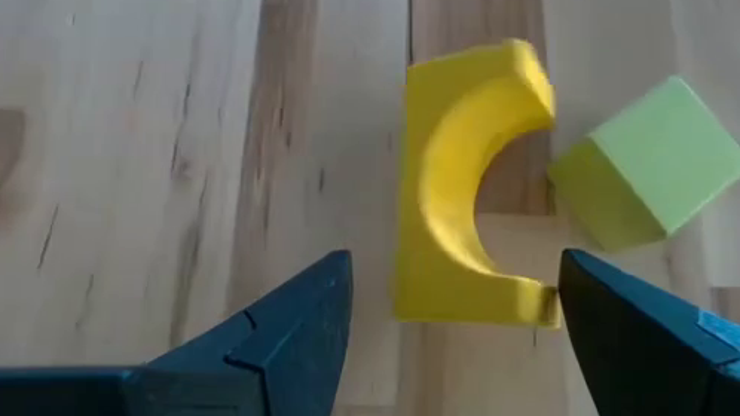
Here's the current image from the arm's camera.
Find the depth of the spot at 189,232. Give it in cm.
13 cm
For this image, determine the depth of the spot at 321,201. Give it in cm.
13 cm
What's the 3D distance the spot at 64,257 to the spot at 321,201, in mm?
66 mm
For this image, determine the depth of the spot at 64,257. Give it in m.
0.13 m
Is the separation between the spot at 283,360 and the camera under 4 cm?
No
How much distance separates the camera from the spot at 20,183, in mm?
135 mm
